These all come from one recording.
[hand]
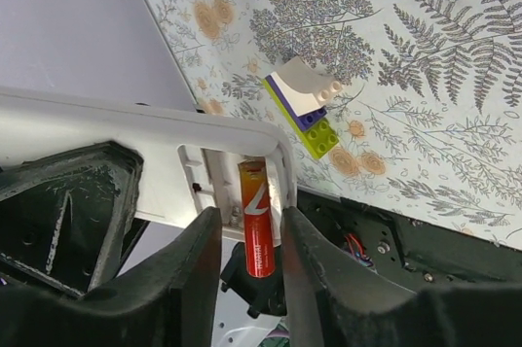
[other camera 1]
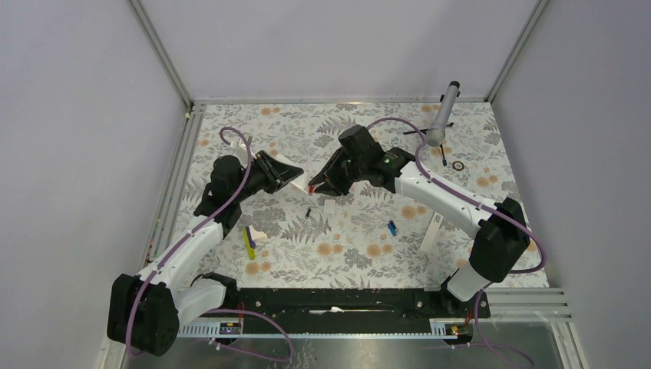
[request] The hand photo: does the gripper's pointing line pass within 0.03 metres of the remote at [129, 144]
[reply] No.
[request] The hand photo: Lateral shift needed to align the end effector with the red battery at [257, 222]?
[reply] 0.002 metres to the right.
